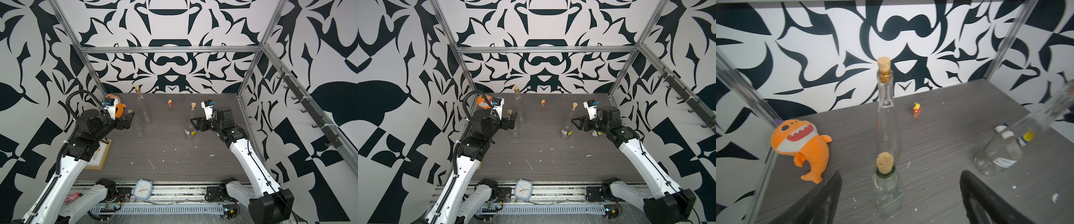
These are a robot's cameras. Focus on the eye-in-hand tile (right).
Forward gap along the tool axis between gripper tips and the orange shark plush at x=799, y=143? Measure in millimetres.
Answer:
236 mm.
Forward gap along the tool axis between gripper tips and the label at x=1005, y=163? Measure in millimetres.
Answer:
176 mm.
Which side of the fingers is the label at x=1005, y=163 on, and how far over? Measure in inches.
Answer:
11.4 in right.
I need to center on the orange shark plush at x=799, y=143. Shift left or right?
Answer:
Left.
